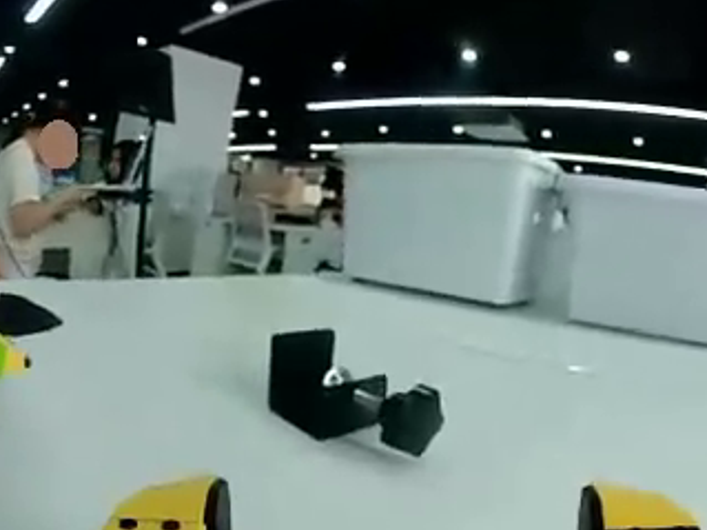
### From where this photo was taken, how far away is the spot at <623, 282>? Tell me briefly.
In camera coordinates, the spot at <623, 282> has a depth of 64.9 cm.

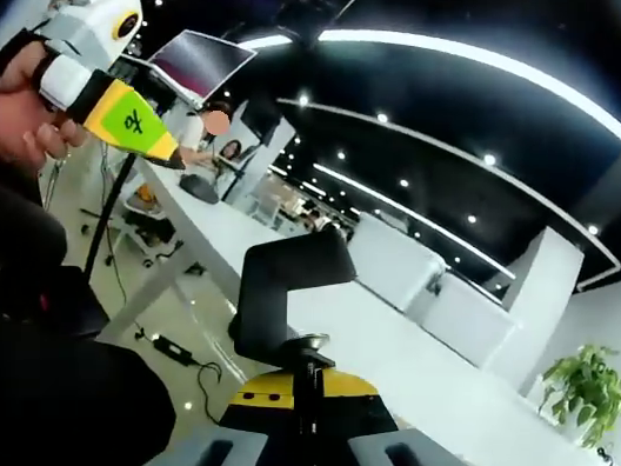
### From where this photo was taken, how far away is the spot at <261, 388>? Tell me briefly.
In camera coordinates, the spot at <261, 388> has a depth of 7.9 cm.

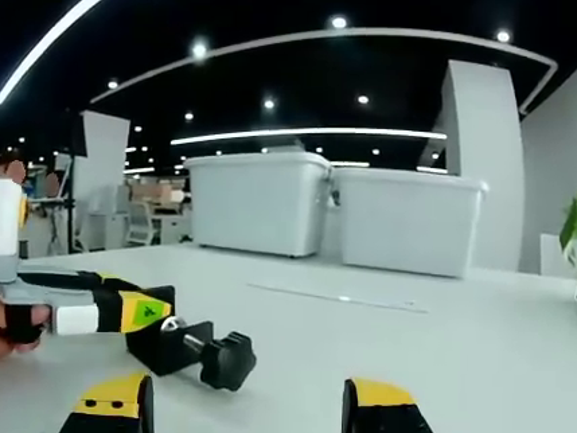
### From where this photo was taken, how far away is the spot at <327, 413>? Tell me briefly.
In camera coordinates, the spot at <327, 413> has a depth of 14.2 cm.

